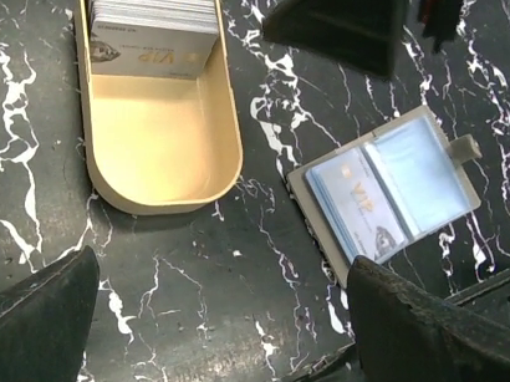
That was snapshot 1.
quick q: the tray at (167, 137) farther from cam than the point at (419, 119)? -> no
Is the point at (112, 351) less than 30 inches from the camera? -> yes
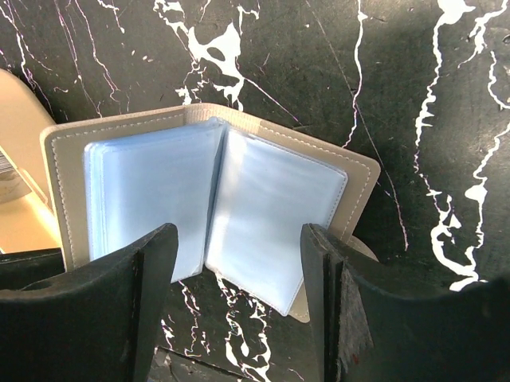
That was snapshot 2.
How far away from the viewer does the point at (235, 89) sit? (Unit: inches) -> 5.8 inches
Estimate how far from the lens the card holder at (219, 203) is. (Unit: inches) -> 6.5 inches
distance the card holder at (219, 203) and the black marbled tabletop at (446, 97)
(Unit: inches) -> 4.4 inches
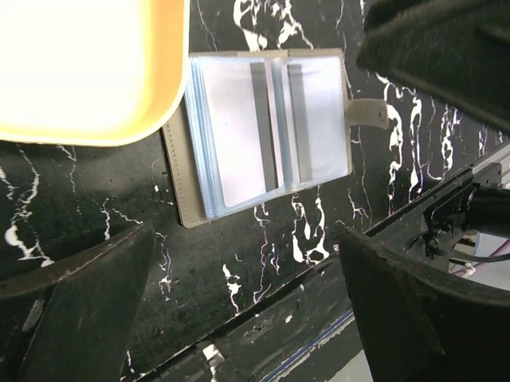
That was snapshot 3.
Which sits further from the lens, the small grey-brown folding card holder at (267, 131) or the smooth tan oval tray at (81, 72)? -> the small grey-brown folding card holder
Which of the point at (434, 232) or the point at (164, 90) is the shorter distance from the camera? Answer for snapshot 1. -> the point at (164, 90)
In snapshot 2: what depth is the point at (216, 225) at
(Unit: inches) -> 6.8 inches
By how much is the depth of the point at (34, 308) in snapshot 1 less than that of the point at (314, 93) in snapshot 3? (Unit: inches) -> 5.2 inches
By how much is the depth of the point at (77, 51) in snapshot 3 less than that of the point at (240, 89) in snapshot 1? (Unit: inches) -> 10.0 inches
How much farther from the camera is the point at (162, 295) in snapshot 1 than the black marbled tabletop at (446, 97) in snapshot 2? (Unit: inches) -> 8.6 inches
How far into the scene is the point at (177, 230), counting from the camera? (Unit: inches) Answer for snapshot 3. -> 7.8 inches
